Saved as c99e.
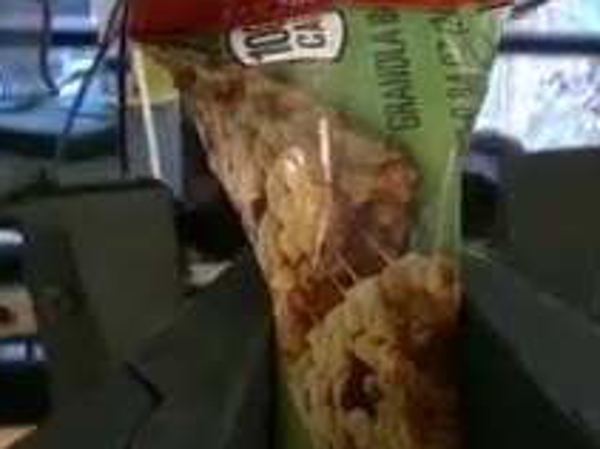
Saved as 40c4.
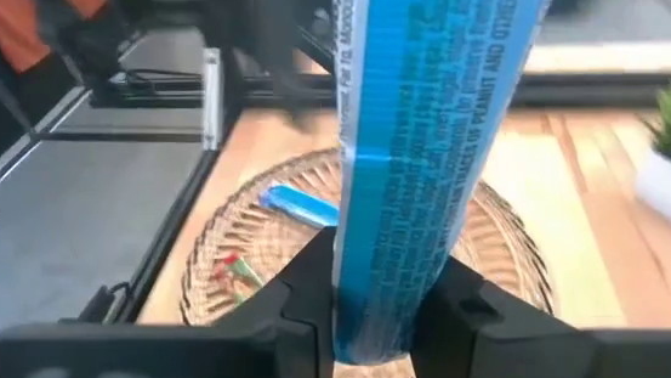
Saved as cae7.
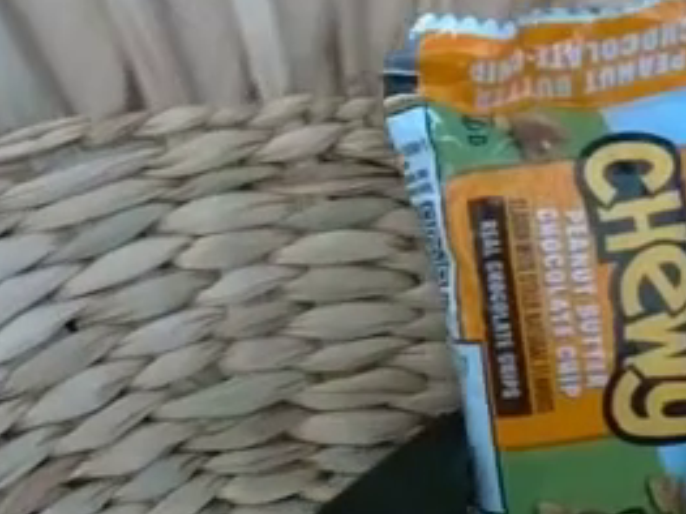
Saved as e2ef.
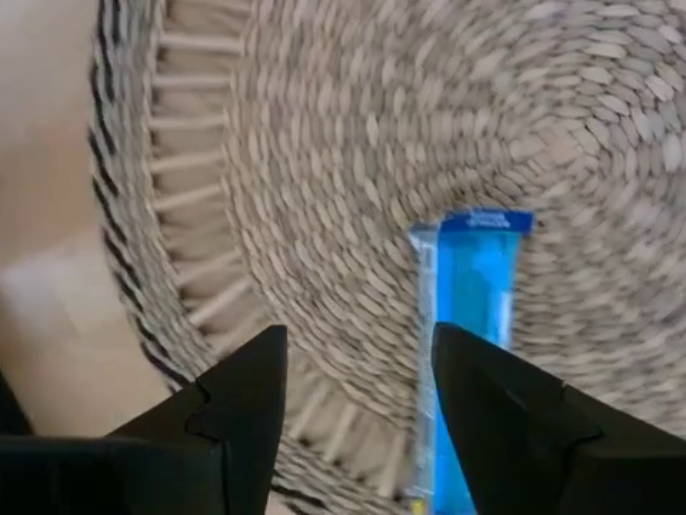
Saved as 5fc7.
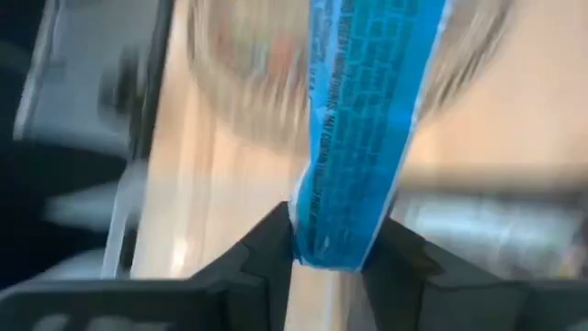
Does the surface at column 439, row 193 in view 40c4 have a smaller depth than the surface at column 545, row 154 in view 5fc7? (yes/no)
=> yes
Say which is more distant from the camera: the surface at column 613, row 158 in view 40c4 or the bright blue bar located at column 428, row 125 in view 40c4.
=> surface at column 613, row 158 in view 40c4
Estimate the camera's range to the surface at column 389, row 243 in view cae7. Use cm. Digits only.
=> 10.5
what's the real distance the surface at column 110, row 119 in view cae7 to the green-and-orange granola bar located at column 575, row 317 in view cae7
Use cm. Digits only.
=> 5.7
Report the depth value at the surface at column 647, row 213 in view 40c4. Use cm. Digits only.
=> 44.3
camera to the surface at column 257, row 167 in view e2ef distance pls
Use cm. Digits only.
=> 18.6
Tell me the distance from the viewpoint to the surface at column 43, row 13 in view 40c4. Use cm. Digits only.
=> 58.2
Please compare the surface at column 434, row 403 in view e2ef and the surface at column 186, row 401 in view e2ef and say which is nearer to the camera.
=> surface at column 186, row 401 in view e2ef
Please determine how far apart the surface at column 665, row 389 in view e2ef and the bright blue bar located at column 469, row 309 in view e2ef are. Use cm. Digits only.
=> 8.5
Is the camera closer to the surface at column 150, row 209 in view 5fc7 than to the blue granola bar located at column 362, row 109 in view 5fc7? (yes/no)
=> no
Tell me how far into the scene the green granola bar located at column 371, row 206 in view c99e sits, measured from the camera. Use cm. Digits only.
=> 9.2
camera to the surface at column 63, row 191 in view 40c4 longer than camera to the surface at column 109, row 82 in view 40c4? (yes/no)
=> yes
